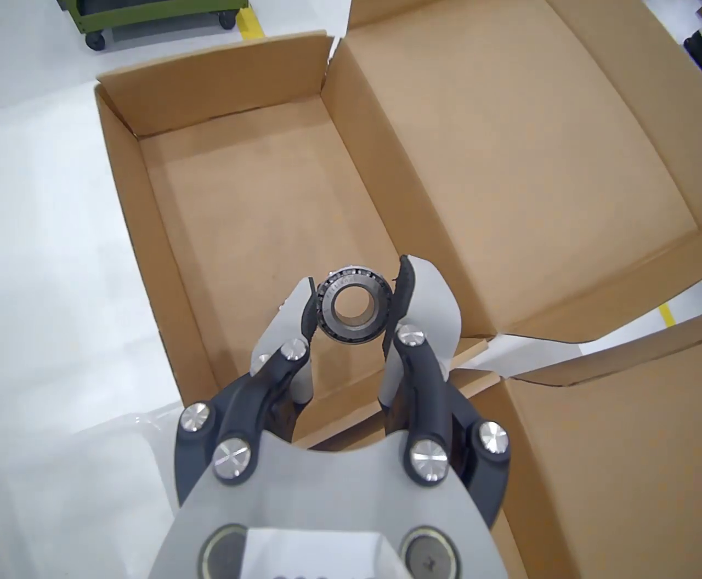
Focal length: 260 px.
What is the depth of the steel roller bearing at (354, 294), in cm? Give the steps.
Physical span ≈ 3.7 cm
Edges: (349, 344), (357, 266)
Span in pixels = √((357 - 349)² + (344 - 266)²) = 78 px
Depth = focal length · physical span / span in pixels = 260 · 3.7 / 78 = 12.3 cm
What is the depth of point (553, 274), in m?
0.193
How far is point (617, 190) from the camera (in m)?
0.196
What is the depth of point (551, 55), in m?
0.214
